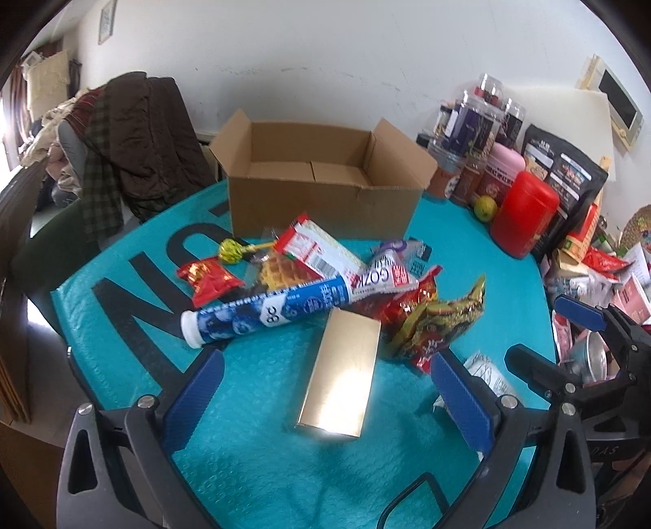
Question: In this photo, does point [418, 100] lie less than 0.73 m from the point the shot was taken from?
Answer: Yes.

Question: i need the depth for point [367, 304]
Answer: 0.224 m.

